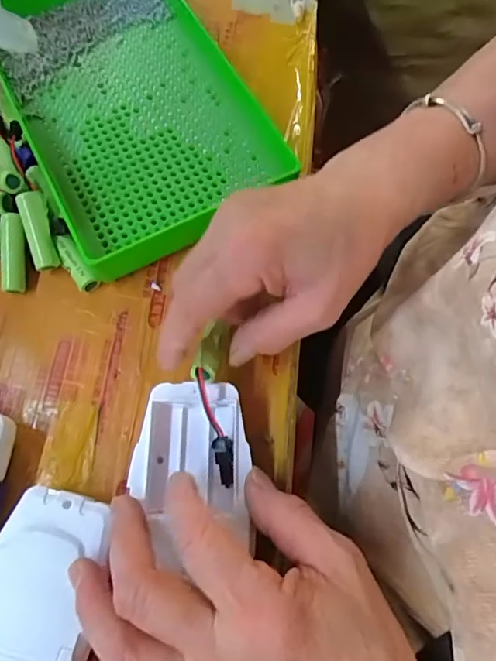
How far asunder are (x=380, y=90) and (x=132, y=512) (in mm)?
603

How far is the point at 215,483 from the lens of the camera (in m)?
0.270

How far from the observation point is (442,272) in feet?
0.783

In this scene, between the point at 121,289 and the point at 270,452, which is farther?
the point at 121,289

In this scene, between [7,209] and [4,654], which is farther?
[7,209]

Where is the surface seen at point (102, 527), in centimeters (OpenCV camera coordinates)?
(-7.0, 9.5, 24.9)

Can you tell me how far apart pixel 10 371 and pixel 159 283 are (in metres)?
0.104

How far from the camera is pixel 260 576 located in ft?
0.668

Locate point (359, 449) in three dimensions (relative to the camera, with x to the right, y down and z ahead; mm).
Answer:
(66, 70, 299)

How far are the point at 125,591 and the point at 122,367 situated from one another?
13.0 cm

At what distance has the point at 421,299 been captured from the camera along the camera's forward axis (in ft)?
0.842

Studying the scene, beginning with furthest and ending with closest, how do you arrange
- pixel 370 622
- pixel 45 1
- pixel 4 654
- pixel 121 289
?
pixel 45 1 → pixel 121 289 → pixel 4 654 → pixel 370 622

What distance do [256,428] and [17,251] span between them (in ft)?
0.607

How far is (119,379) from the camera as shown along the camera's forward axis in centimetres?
30.2

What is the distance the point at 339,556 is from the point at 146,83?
334mm

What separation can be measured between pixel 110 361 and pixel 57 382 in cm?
3.3

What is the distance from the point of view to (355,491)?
0.293m

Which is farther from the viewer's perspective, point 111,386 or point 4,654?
point 111,386

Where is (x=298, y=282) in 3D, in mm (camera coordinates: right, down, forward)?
(24, -23, 236)

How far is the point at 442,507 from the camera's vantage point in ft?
0.793

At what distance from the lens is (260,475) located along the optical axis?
0.256 meters

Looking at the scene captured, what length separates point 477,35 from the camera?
1.802 feet

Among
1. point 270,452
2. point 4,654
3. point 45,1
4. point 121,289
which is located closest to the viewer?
point 4,654
